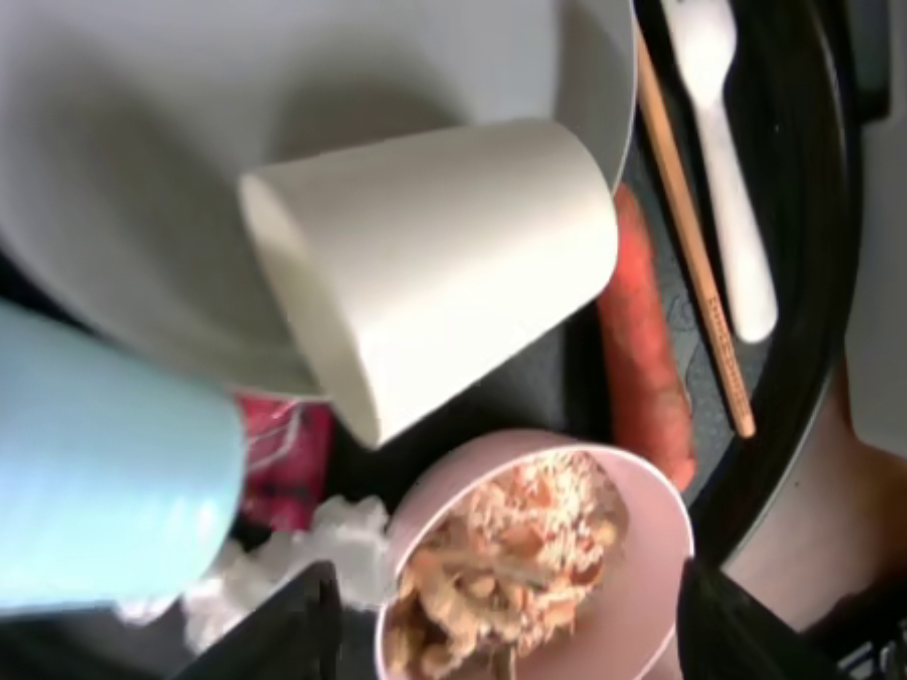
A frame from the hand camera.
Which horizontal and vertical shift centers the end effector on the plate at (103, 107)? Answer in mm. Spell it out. left one hundred six millimetres, up fifty-eight millimetres
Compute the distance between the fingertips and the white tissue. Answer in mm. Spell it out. one hundred ten millimetres
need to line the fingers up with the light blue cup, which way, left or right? left
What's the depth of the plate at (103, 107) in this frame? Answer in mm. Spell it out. one hundred sixty-eight millimetres
